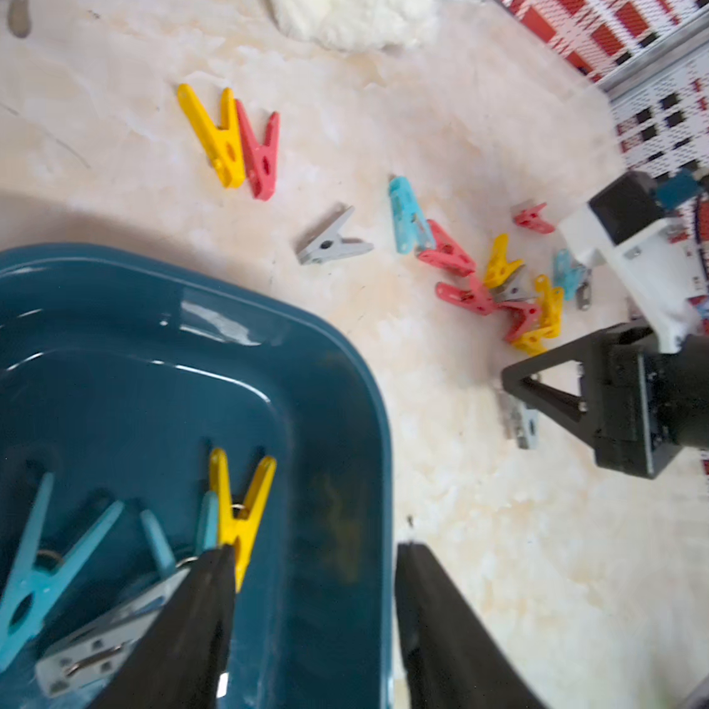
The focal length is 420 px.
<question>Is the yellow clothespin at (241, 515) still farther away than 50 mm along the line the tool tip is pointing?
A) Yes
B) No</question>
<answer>A) Yes</answer>
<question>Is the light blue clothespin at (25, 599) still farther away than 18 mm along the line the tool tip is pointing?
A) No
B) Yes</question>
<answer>B) Yes</answer>
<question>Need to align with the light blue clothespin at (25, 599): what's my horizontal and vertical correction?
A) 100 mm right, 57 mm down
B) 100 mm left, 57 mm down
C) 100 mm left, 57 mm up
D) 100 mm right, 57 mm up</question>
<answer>B) 100 mm left, 57 mm down</answer>
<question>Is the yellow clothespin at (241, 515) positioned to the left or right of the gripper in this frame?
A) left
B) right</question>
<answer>A) left</answer>
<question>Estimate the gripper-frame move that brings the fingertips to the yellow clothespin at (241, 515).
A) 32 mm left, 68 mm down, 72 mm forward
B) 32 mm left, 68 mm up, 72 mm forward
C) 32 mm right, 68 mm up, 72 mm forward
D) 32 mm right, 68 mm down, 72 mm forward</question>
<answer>A) 32 mm left, 68 mm down, 72 mm forward</answer>
